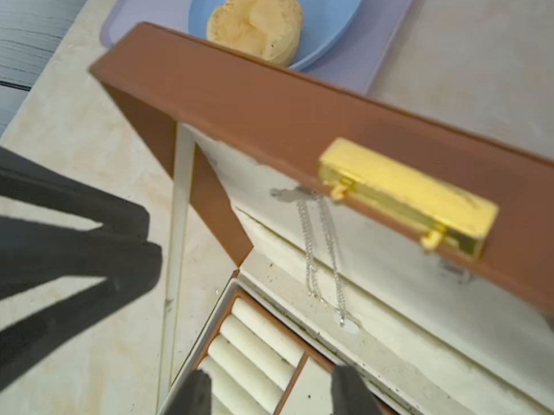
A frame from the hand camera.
how much to nudge the hand left or right for the gold clasp
[inches]
right 1.0 inches
What's the distance from my viewpoint to the gold clasp (inches)?
~2.8 inches
What vertical jog, in the gripper's frame, puts the fingertips in line with the gold clasp (inches)?
up 2.0 inches
